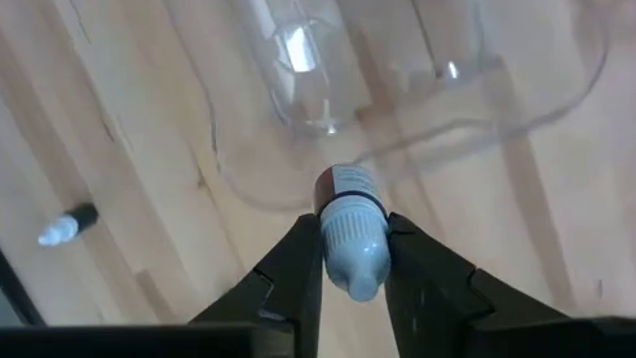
<question>Between the dropper bottle located at (353, 244) and point (14, 101), what's closest to the camera?</question>
<answer>the dropper bottle located at (353, 244)</answer>
<question>How far is point (552, 203) to the dropper bottle located at (353, 244)? [centimeters]</question>
<answer>approximately 24.3 cm</answer>
<question>How far off is point (127, 301) from whoever took this picture? [centimeters]</question>
<answer>approximately 34.0 cm</answer>
<question>Measure point (300, 49) to point (127, 301), straight line. [centimeters]</question>
<answer>approximately 24.1 cm</answer>
